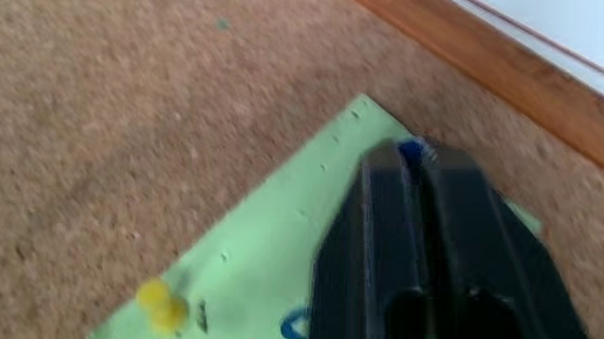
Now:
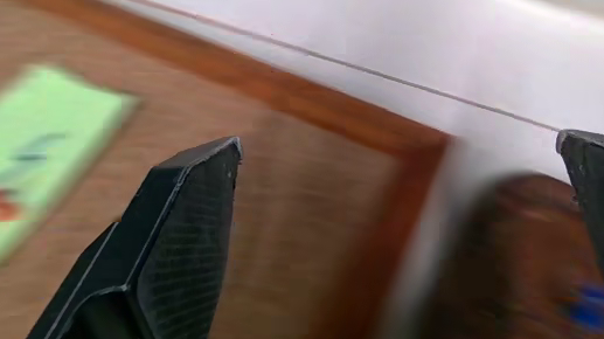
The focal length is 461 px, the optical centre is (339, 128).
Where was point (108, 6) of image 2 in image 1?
out of view
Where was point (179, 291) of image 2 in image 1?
on the gripper
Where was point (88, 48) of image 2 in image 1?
[402, 66]
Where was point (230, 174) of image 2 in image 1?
on the gripper
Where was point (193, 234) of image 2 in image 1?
on the gripper
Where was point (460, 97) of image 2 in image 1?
out of view
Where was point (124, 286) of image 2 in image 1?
on the gripper
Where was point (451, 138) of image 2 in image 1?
out of view
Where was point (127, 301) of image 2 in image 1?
on the gripper
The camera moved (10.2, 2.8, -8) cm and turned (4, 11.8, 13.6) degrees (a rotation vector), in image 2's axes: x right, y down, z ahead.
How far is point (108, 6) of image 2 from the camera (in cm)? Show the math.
Same point in image 1: out of view, so can't triangulate
Depth by eye ≈ 22.0 cm
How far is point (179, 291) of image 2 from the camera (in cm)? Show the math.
Same point in image 1: it moves with the camera, so can't triangulate
Depth by eye ≈ 6.8 cm
